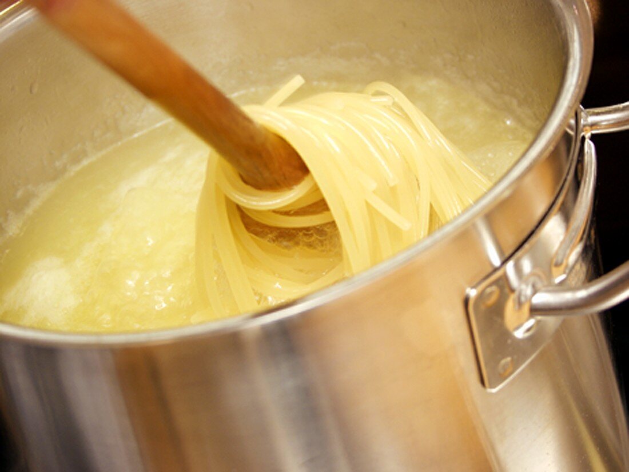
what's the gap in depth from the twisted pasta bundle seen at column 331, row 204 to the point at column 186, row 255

About 7.0 centimeters.

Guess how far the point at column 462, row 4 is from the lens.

About 51.5 centimeters.

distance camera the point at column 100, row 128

About 57.2 centimeters.

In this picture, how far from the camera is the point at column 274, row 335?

About 33.3 centimeters.

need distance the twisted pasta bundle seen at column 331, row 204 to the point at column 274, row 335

About 9.7 centimeters.

